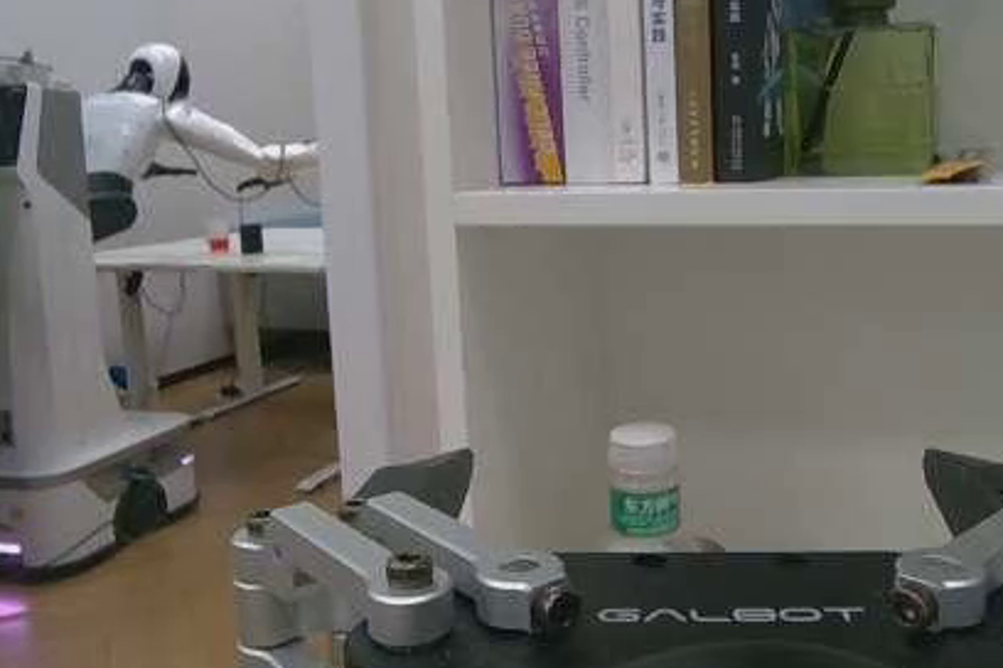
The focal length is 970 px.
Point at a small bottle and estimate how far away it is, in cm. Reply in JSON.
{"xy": [647, 485], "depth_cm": 54.8}
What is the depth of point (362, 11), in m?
0.817
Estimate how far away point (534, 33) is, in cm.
57.5
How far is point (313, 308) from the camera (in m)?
4.832
